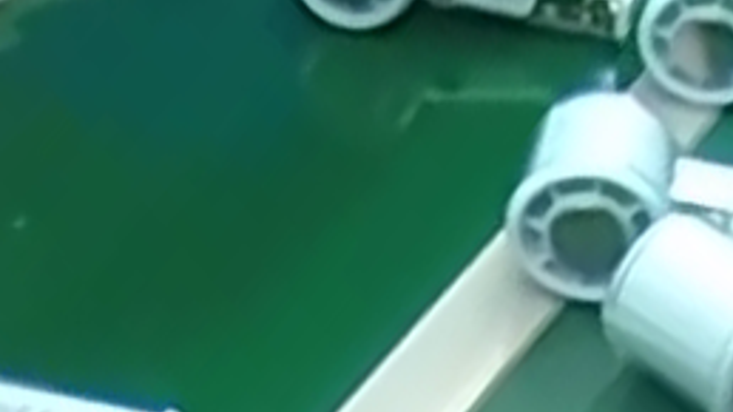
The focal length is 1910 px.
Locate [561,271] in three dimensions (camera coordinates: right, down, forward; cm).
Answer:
(7.0, 2.3, 68.4)

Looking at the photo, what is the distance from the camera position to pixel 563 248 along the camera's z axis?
0.679 metres

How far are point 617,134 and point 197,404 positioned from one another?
0.225 m

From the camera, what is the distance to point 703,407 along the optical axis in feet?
2.054

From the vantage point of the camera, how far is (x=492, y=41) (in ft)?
2.938

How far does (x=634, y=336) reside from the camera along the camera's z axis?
64.3cm

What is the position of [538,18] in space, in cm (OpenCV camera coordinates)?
(7.8, -8.5, 86.1)

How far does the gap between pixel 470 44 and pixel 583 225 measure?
0.777 ft

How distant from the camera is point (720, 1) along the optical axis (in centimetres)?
78.8

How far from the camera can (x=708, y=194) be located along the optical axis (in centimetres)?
69.0

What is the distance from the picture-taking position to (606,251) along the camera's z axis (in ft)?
2.229

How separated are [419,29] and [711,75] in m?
0.148

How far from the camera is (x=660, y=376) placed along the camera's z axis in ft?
2.083

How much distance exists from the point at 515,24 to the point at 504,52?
0.078 ft

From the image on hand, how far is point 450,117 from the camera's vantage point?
0.899m

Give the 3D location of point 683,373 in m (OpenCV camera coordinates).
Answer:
(0.105, 0.055, 0.627)
